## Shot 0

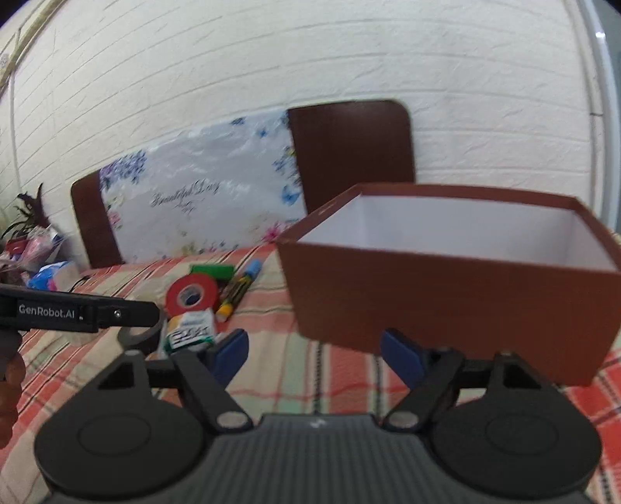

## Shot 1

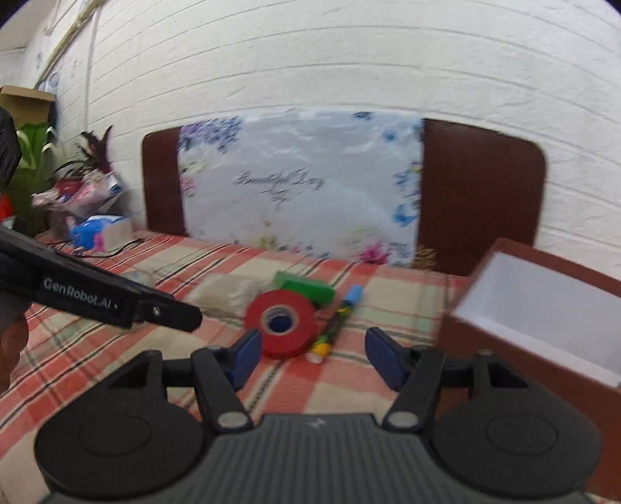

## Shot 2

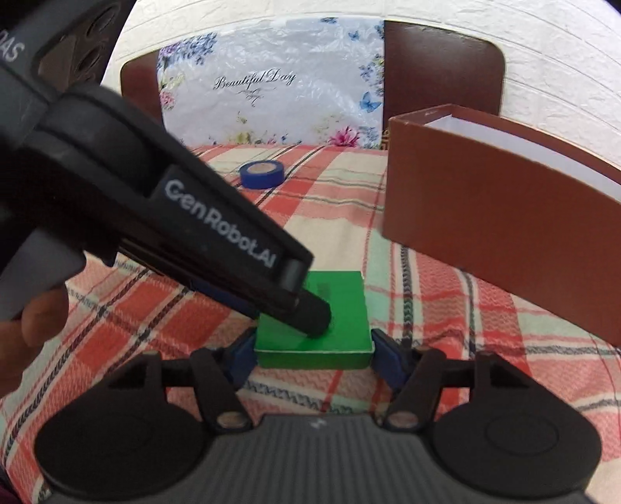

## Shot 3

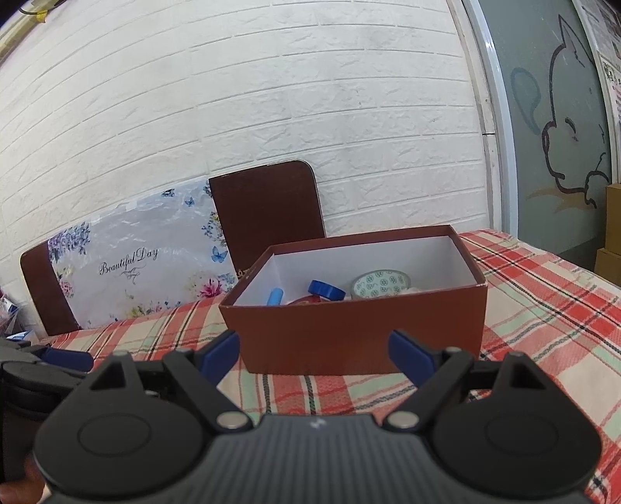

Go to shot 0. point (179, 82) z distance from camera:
43.7 centimetres
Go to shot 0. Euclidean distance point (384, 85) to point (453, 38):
17.8 centimetres
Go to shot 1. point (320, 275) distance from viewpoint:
41.4 centimetres
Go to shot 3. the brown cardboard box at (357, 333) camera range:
27.3 centimetres
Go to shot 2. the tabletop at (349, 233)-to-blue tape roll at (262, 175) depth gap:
7.1 centimetres
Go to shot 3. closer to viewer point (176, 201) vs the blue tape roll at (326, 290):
the blue tape roll at (326, 290)
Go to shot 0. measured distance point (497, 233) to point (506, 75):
36.9 centimetres
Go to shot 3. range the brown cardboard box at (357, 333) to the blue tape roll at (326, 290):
14.6 centimetres
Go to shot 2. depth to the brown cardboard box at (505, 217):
16.0 centimetres
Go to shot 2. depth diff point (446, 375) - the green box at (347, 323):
-4.6 centimetres
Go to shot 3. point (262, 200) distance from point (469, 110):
56.5 centimetres
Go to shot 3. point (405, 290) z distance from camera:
31.9 centimetres
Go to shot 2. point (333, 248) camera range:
22.5 centimetres
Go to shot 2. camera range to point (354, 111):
43.2 centimetres
